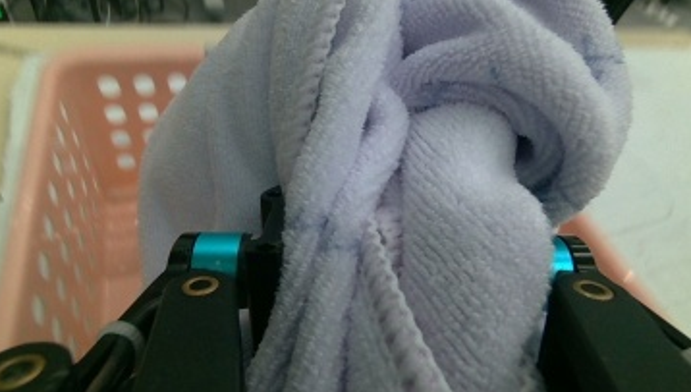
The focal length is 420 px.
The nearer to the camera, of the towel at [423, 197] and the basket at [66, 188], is the towel.
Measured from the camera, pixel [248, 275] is eighty millimetres away.
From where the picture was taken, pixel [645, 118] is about four hundred twenty-nine millimetres away.
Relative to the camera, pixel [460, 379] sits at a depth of sixty-three millimetres.
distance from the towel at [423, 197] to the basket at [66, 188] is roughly one hundred fifty-five millimetres
